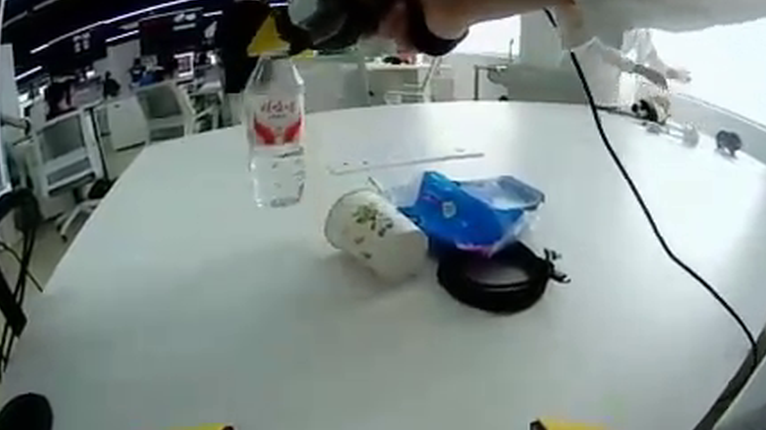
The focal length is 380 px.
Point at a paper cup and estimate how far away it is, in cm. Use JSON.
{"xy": [364, 224], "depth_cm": 33.8}
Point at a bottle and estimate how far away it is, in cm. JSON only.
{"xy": [272, 95], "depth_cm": 32.2}
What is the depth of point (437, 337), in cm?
28.6
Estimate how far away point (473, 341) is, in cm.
28.1
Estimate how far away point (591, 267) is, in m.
0.360
